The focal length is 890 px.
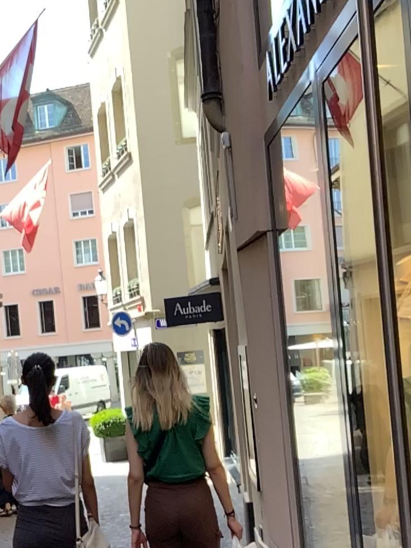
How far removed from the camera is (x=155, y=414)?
4022 mm

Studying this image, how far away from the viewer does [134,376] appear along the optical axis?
4.12 metres

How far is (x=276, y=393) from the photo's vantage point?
460cm

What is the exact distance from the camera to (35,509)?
3844mm

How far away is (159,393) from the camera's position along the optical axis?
4.03m

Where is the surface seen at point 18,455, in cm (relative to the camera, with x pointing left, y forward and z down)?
(83, 388, 81)

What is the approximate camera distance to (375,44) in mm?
2427

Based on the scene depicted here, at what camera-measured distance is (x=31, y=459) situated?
386 centimetres

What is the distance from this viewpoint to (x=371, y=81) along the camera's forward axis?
7.99 ft

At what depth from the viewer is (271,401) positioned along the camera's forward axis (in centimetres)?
461
